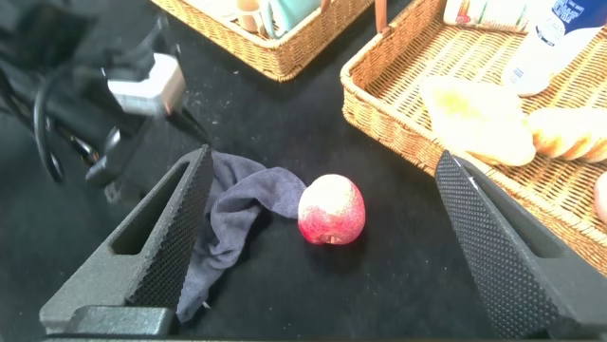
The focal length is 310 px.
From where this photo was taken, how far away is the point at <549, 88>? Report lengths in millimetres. 380 mm
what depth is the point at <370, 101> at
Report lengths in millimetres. 329 mm
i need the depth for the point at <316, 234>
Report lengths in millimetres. 299 mm
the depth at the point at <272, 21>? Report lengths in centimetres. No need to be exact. 42 cm
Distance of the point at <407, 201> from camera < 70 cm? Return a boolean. True
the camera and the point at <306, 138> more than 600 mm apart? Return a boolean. False
